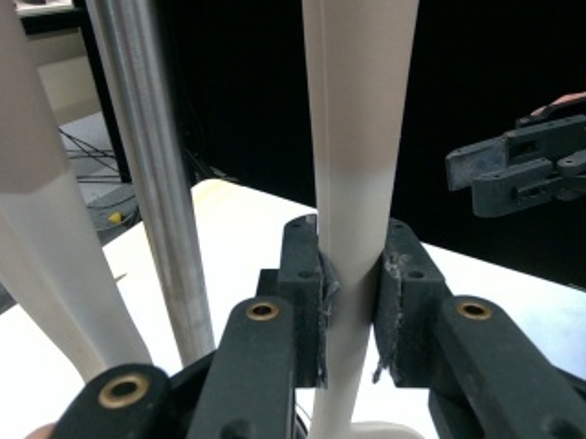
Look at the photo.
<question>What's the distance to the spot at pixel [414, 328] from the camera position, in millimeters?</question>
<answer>around 77 mm</answer>
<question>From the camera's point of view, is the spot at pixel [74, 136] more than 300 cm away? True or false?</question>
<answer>false</answer>
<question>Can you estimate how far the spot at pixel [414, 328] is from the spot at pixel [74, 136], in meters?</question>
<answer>around 1.796 m</answer>
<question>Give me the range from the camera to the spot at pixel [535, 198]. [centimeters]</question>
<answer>around 20.0 cm</answer>
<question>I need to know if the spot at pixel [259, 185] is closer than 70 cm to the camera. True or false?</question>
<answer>false</answer>
